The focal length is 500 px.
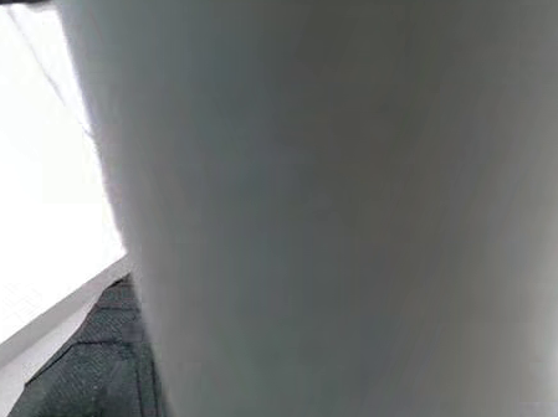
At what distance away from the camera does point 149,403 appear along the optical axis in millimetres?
70

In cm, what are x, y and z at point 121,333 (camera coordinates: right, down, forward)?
(-2.2, 1.7, 6.9)

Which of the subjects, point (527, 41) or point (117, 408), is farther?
point (117, 408)

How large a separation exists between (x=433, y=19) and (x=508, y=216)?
0.02 meters

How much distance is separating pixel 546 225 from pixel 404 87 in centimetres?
2.2

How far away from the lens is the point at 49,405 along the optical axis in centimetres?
6.0

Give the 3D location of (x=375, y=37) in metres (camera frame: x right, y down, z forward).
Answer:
(0.008, -0.014, 0.040)

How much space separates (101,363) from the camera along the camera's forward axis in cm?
6.4

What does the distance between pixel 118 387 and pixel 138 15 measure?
1.76 inches

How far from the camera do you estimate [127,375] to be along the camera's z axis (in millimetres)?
65

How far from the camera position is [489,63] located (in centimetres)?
4.1

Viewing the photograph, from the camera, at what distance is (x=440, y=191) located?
45mm

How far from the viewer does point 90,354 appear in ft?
0.22

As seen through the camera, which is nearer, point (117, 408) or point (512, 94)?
point (512, 94)

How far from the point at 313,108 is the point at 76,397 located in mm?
46

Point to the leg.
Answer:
(368, 224)

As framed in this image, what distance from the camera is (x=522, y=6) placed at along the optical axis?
4.0 cm
